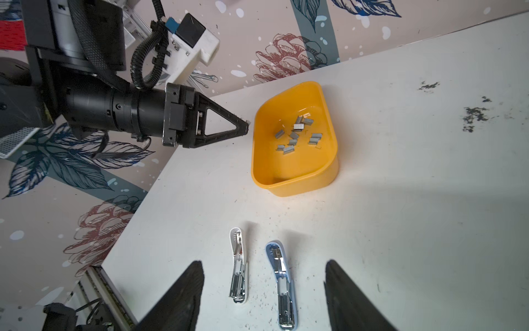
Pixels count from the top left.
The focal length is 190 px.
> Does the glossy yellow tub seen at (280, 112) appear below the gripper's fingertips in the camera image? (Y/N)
N
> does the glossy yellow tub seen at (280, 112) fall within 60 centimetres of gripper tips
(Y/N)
Y
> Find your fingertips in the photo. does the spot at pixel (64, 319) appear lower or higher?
lower
